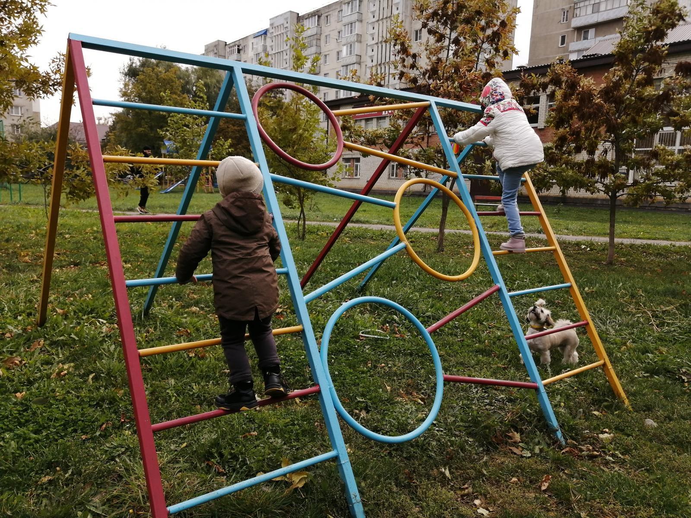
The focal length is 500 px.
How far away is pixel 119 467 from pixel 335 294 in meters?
2.85

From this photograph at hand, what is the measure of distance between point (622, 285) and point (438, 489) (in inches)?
178

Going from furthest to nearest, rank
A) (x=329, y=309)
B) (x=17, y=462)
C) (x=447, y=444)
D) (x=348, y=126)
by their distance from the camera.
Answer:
(x=348, y=126), (x=329, y=309), (x=447, y=444), (x=17, y=462)

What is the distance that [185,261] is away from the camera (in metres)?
2.05

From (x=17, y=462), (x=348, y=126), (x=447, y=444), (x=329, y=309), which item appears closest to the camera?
(x=17, y=462)

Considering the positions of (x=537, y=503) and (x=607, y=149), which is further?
(x=607, y=149)

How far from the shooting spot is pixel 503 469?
2.63m

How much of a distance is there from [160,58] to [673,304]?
5.46 m

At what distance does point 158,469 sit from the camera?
1730mm

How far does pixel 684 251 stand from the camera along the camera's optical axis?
848 cm

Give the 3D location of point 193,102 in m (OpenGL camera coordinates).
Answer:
(-2.93, 3.02, -9.62)

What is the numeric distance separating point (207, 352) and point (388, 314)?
176 centimetres

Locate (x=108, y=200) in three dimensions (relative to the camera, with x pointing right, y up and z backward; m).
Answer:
(-0.96, 0.24, -2.02)

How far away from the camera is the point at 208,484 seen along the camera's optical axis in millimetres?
2311

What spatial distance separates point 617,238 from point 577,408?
8008 millimetres

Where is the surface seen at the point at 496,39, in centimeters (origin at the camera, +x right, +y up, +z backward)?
(227, 329, -748)

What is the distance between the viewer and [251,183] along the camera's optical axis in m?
2.19

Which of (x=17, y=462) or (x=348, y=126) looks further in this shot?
(x=348, y=126)

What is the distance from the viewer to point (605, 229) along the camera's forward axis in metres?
11.7

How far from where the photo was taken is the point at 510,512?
7.47 ft

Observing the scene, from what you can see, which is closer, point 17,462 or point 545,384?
point 17,462

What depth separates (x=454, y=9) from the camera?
7.66 m

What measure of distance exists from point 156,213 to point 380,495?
35.8 feet
